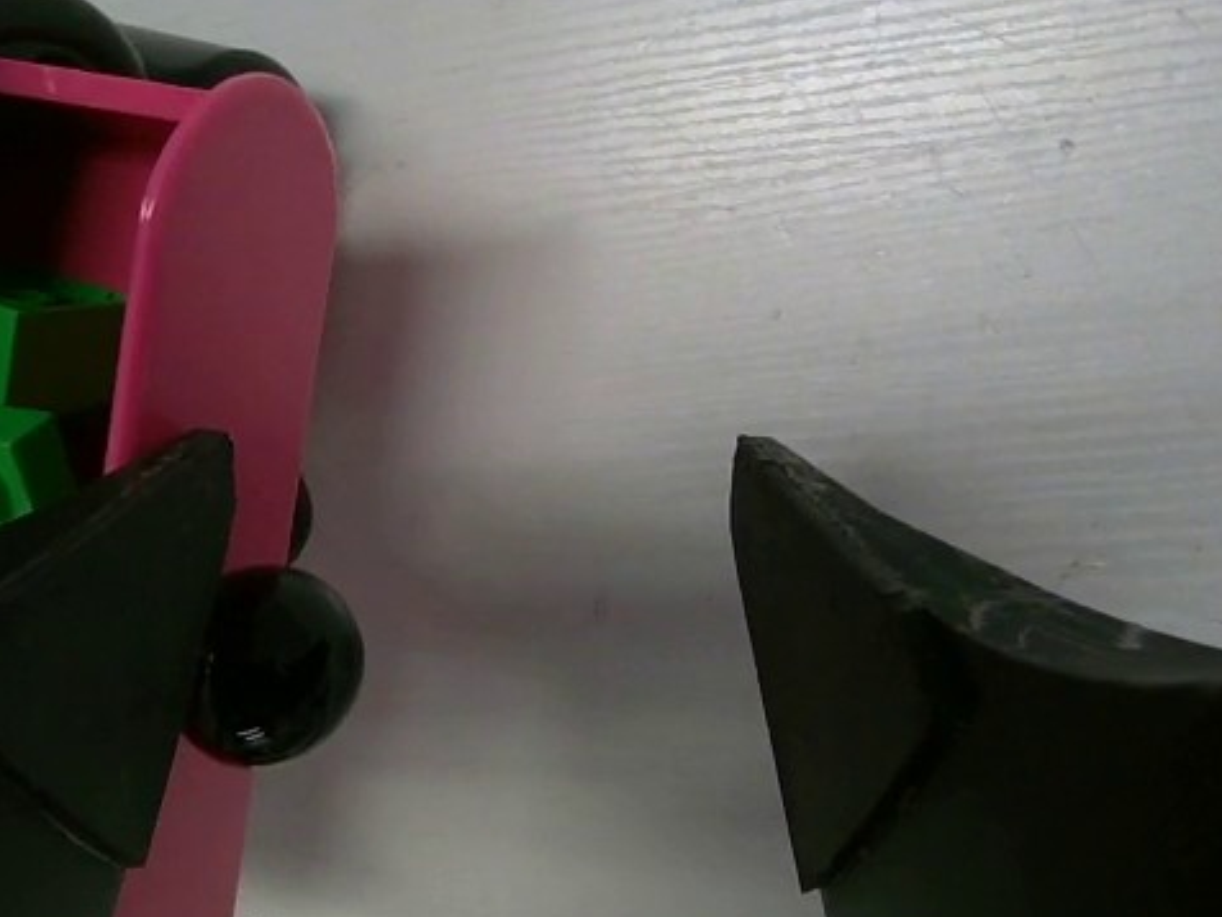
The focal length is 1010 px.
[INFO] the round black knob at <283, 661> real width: 2 centimetres
